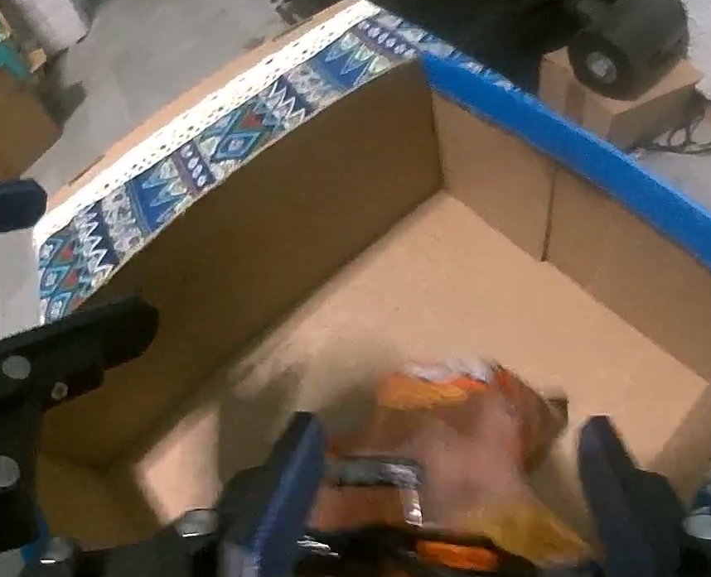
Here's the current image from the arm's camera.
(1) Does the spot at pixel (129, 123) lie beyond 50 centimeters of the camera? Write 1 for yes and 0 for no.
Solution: 1
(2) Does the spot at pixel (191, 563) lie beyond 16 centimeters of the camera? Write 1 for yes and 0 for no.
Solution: 0
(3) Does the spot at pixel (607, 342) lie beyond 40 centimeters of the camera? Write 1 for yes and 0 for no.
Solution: 0
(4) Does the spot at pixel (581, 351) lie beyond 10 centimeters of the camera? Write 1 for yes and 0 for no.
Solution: 1
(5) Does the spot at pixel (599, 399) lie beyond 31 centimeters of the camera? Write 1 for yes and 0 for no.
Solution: 0
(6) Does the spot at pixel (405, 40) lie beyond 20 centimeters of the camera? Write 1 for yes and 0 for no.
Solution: 1
